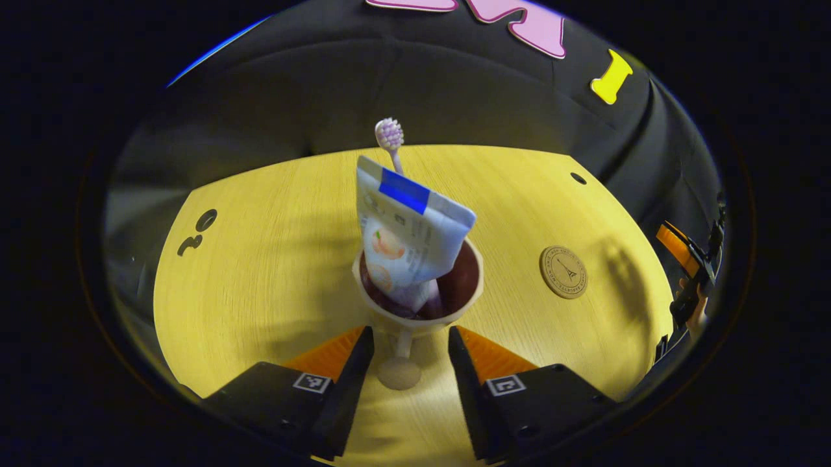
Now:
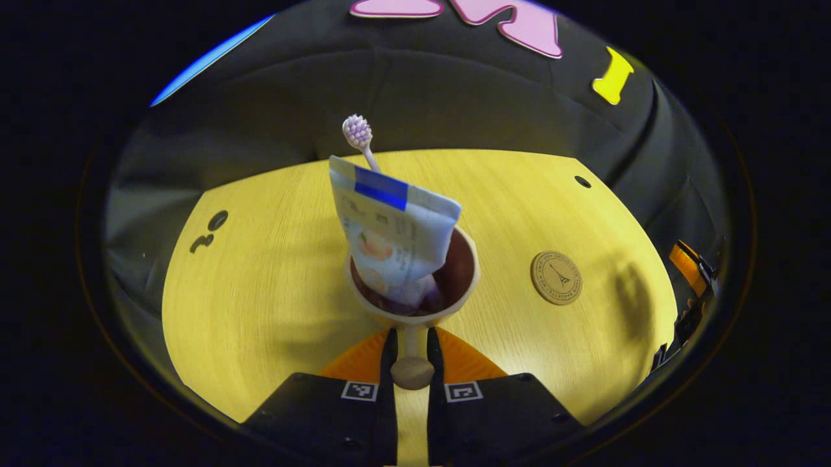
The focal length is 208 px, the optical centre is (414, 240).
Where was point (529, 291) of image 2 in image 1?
[540, 286]
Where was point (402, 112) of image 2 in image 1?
[404, 106]
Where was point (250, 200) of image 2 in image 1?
[241, 198]
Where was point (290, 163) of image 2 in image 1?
[284, 158]
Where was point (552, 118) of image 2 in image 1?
[550, 116]
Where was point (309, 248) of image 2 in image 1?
[309, 246]
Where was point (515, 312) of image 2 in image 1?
[529, 307]
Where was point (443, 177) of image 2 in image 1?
[446, 172]
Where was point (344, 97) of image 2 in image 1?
[348, 89]
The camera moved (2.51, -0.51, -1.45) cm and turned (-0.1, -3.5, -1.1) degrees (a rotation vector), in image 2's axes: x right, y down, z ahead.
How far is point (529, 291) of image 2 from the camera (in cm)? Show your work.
Same point in image 1: (540, 286)
Lens distortion: too large to triangulate
Estimated depth: about 22.5 cm
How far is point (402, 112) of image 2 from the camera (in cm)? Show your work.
Same point in image 1: (404, 106)
Lens distortion: too large to triangulate
Estimated depth: about 28.6 cm
